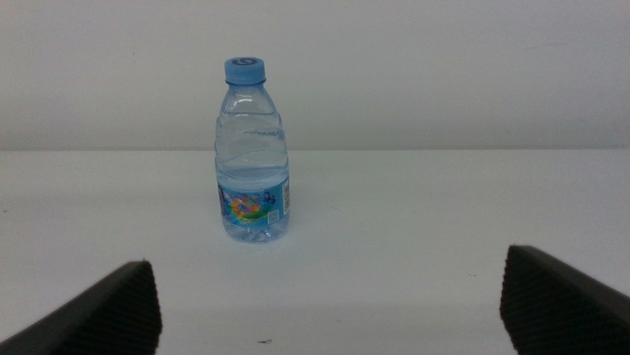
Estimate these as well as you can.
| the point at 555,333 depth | 96 mm |
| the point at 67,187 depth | 509 mm |
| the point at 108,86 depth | 601 mm |
